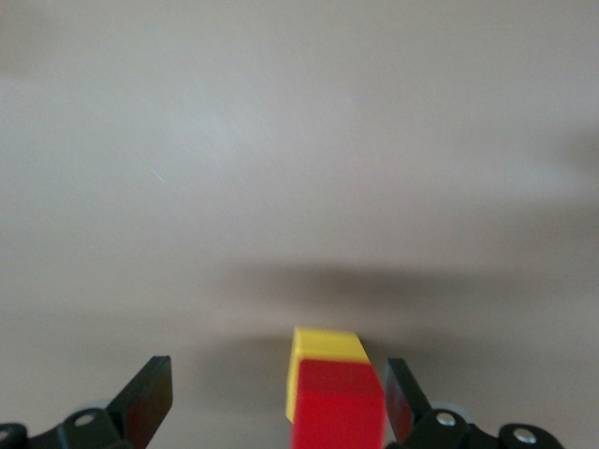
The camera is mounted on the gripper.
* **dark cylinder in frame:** 0
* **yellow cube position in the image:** (323,349)
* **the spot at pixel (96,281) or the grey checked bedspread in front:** not in the image
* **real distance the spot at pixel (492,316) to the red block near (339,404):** 0.165 m
